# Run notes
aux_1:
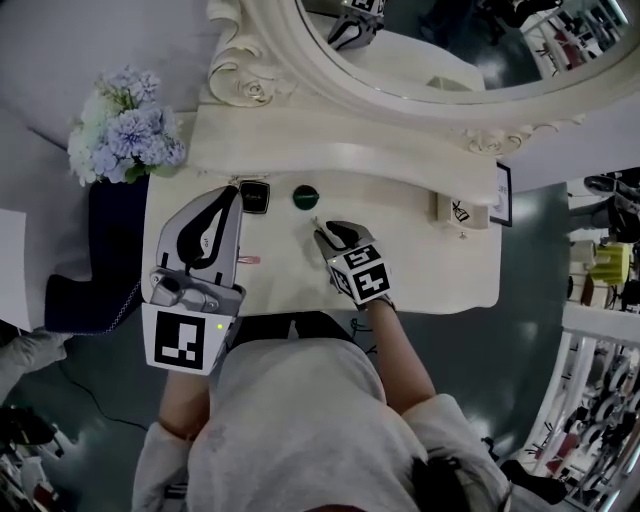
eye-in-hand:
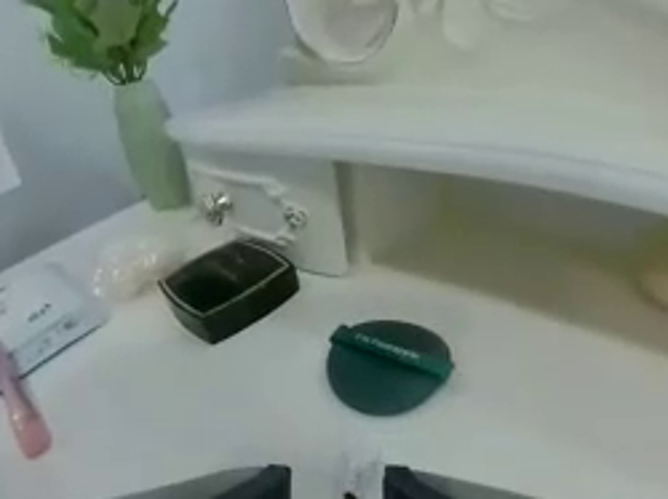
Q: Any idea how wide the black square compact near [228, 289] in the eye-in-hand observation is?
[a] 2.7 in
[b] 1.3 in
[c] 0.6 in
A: [a]
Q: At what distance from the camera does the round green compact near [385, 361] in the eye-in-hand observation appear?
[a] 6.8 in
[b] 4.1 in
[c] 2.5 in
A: [a]
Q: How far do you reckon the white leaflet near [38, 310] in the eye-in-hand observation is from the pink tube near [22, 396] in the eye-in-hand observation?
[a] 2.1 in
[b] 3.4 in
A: [b]
